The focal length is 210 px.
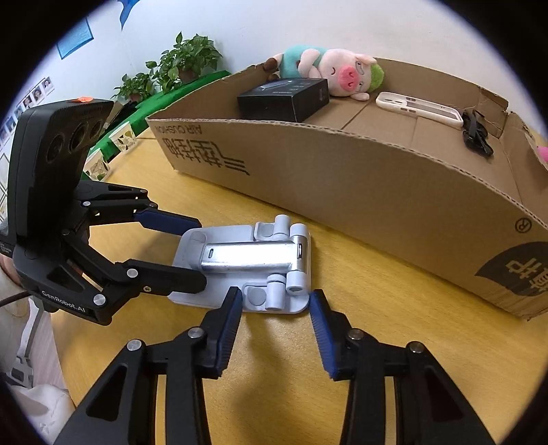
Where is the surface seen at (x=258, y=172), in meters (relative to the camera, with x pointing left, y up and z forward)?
(0.013, 0.046, 0.147)

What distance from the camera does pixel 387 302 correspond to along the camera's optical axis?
4.58 inches

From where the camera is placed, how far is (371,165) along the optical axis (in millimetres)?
83

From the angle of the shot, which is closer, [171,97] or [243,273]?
[243,273]

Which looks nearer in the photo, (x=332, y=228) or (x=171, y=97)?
(x=332, y=228)

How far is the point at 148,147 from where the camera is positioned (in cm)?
38.7

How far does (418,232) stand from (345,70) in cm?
28.4

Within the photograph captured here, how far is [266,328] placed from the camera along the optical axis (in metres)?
0.12

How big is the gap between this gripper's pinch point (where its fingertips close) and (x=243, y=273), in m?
0.03

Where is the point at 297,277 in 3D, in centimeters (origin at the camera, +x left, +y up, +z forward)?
(-1.2, -2.3, 11.7)

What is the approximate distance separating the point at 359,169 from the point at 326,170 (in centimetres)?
1.9

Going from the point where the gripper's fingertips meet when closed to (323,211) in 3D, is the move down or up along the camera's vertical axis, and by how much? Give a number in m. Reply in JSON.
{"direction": "up", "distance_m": 0.054}

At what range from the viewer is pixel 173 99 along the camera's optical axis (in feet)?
2.76

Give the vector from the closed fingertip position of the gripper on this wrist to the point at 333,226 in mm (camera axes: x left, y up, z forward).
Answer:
(-40, 44, 18)

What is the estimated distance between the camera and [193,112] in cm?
23.7

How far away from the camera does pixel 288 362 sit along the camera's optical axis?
0.360 feet

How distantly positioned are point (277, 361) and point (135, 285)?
0.09m

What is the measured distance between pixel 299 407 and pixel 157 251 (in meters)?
0.18

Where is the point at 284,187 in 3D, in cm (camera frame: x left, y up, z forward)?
(-0.6, 3.4, 14.3)

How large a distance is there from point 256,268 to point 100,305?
91 mm

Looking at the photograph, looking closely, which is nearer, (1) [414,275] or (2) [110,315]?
(2) [110,315]

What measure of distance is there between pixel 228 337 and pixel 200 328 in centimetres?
1.3

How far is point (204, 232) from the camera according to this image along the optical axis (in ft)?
0.52

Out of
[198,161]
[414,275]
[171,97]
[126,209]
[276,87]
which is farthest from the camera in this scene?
[171,97]

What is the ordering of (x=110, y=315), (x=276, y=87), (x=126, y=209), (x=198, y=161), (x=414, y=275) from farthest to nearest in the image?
(x=276, y=87) > (x=198, y=161) > (x=126, y=209) > (x=414, y=275) > (x=110, y=315)

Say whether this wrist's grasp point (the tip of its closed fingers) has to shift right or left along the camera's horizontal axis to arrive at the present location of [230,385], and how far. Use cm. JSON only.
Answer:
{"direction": "left", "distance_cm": 3.0}

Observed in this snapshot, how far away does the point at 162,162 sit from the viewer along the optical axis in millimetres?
306
